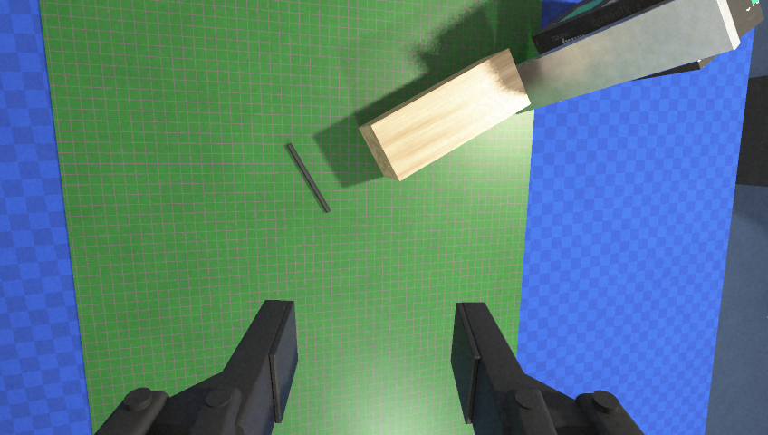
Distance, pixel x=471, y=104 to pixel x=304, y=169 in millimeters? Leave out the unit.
152
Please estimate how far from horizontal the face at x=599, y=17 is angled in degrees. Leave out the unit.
90
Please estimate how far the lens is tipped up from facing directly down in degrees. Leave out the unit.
18
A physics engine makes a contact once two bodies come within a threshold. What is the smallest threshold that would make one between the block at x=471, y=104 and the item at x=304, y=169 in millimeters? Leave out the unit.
58
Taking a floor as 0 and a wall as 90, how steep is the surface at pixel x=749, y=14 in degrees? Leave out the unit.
0
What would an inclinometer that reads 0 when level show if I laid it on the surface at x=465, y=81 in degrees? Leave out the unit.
0
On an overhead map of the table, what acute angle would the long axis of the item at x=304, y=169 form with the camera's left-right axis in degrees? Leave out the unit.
61
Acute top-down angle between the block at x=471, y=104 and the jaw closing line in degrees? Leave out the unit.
29
